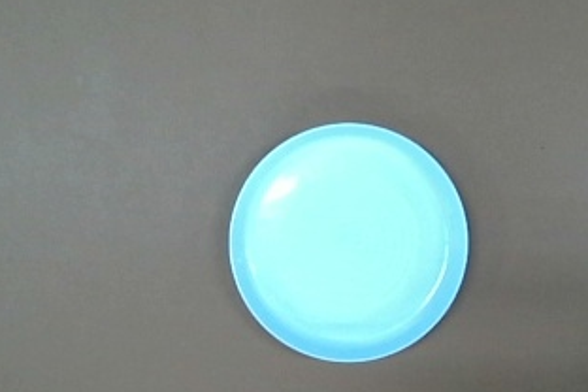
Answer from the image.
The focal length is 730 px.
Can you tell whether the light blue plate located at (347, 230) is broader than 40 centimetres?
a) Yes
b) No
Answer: b
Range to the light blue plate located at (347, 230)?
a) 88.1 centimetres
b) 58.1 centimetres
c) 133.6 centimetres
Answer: b
